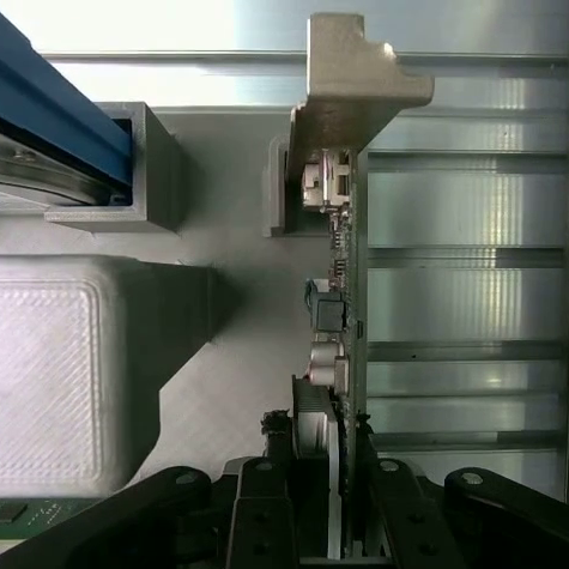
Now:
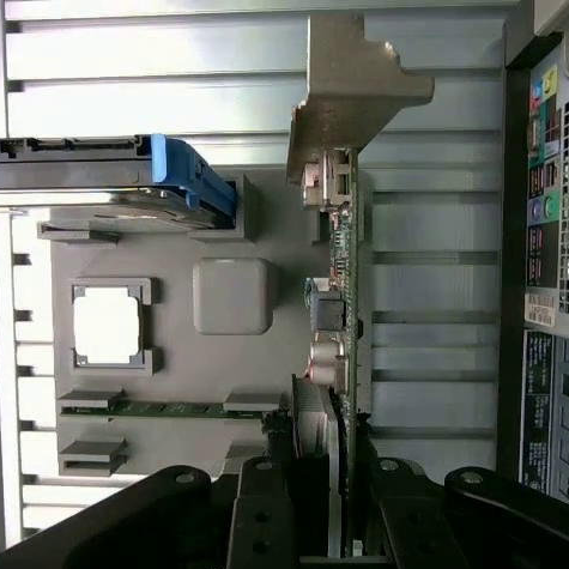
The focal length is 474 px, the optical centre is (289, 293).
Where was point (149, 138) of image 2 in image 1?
out of view
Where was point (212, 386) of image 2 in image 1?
hidden
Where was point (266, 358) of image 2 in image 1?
[198, 419]
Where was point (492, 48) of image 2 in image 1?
out of view
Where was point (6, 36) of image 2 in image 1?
out of view
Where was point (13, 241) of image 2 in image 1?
out of view
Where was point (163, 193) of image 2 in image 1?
out of view
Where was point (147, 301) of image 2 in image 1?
out of view
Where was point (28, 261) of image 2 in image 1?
out of view
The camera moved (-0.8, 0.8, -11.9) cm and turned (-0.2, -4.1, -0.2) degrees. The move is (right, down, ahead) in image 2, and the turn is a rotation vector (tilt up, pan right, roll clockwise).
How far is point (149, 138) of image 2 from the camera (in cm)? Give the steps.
Same point in image 1: out of view, so can't triangulate
Depth ≈ 16.4 cm
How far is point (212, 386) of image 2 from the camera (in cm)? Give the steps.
Same point in image 1: hidden, so can't triangulate
Depth ≈ 32.0 cm
